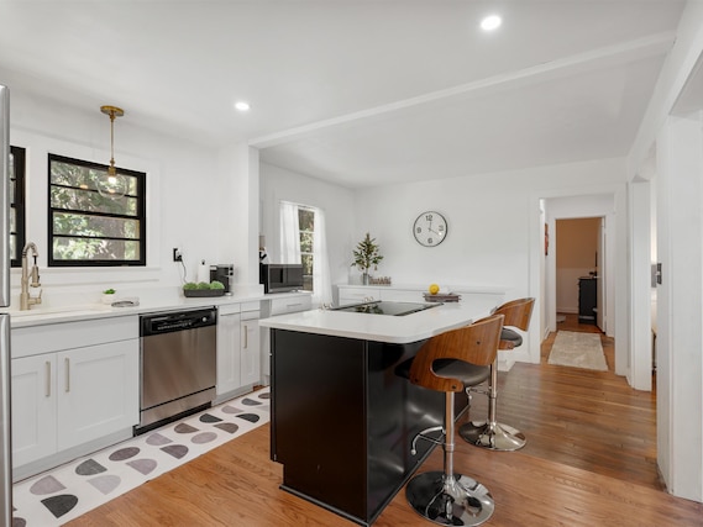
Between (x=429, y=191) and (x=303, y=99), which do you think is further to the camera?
(x=429, y=191)

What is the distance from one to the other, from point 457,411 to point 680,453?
134 cm

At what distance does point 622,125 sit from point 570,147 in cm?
64

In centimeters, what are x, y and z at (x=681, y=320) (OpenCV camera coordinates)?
(170, 29, 190)

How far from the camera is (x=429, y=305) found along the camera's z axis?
2.77 m

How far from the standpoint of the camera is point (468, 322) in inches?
82.4

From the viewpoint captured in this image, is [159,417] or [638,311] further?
[638,311]

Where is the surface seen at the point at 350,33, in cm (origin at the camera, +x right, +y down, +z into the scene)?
(0, -123, 200)

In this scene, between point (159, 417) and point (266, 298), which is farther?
point (266, 298)

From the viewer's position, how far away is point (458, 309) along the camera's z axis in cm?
268

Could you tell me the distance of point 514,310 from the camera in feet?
8.60

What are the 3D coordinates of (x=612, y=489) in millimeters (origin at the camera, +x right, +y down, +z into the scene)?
(1421, 1231, 2013)

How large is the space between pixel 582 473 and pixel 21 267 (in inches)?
153

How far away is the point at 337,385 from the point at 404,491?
0.76 meters

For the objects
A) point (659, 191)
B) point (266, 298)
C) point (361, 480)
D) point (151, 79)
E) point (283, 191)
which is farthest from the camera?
point (283, 191)

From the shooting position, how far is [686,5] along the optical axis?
1736mm

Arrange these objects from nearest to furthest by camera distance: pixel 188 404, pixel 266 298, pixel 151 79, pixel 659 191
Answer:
pixel 659 191, pixel 151 79, pixel 188 404, pixel 266 298

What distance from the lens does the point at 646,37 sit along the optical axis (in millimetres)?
1992

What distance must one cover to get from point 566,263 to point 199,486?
28.6 feet

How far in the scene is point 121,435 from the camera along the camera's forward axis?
8.66 ft

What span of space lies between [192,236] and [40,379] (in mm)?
1847

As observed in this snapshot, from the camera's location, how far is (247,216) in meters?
3.80

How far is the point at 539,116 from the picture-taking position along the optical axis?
309cm
